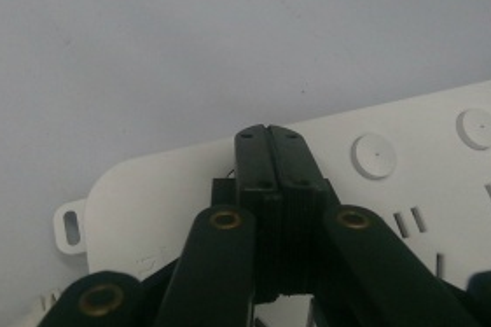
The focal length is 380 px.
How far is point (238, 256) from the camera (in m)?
0.061
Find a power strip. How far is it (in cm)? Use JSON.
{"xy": [463, 160], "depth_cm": 12.7}
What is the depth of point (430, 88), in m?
0.175
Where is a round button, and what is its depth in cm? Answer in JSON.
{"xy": [374, 154], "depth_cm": 12.1}
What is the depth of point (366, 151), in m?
0.121
